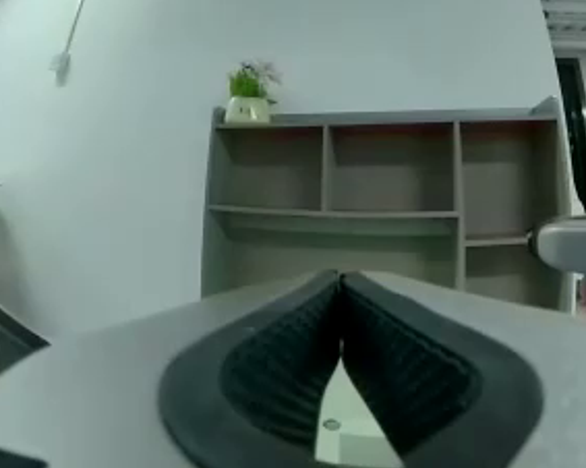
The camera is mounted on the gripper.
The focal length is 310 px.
Question: depth check: point [114, 266] vs point [286, 218], which is farther
A. point [286, 218] B. point [114, 266]
Answer: B.

Question: Give the depth of point [201, 40] relative to the camera.
A. 63.9 in B. 37.3 in C. 109.3 in D. 187.1 in
Answer: B.

Question: camera to point [158, 135] distance pls
A. 115.3 in B. 81.2 in C. 57.1 in D. 40.2 in
Answer: D.

Question: Would point [143, 249] be farther from the viewpoint than point [452, 264]?
A. No B. Yes
Answer: B.

Question: Checking: how far is point [272, 166] from my camera right now?
A. 35.0 in B. 58.2 in C. 21.0 in
Answer: A.

Question: Find the distance between point [201, 40] and point [272, 166].
A. 21.6 in B. 42.8 in C. 84.6 in
Answer: A.

Question: Tell me how far it is between point [114, 266] and point [158, 135].
A. 6.4 in B. 3.7 in C. 11.1 in D. 19.3 in
Answer: D.

